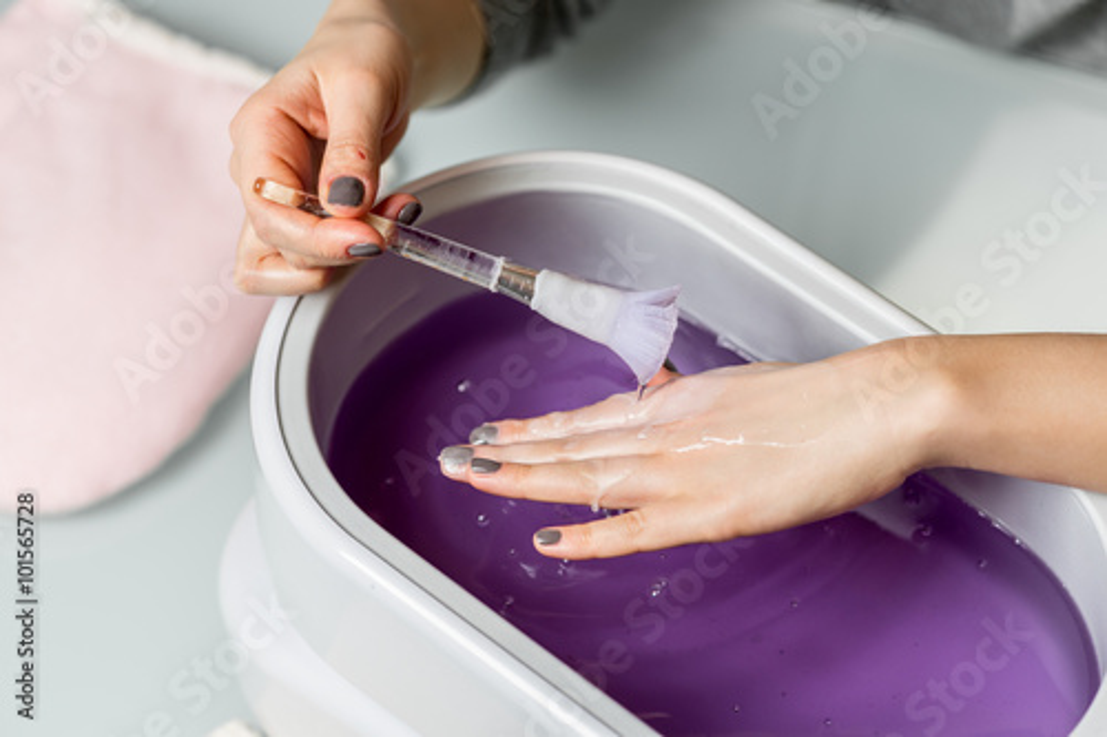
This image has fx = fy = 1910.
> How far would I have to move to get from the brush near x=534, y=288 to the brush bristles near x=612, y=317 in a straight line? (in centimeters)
~2.9 cm
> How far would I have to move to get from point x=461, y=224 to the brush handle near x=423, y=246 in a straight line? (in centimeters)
~5.0 cm
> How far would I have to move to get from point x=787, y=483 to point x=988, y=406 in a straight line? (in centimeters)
~7.1 cm
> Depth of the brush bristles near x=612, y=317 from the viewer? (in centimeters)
~66.4 cm
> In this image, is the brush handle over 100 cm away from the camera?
no
